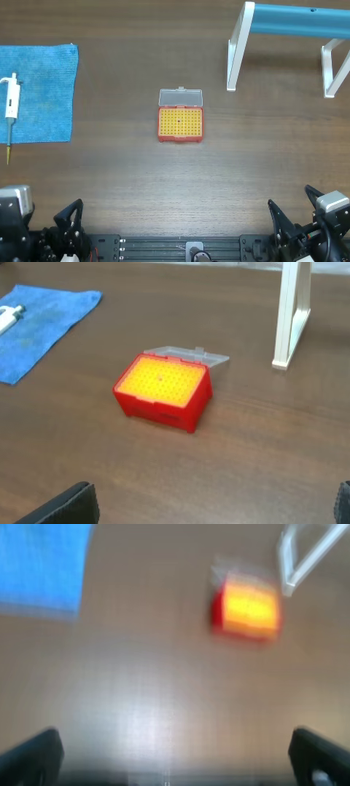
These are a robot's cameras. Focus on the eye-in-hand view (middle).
What does the tip box seen at 162,392 measure across? No need to be exact. 14 centimeters
Estimate the distance from the camera to the tip box seen at 162,392. No need to be exact. 44 centimeters
What distance separates the cloth seen at 37,336 from the camera? No need to be exact. 67 centimeters
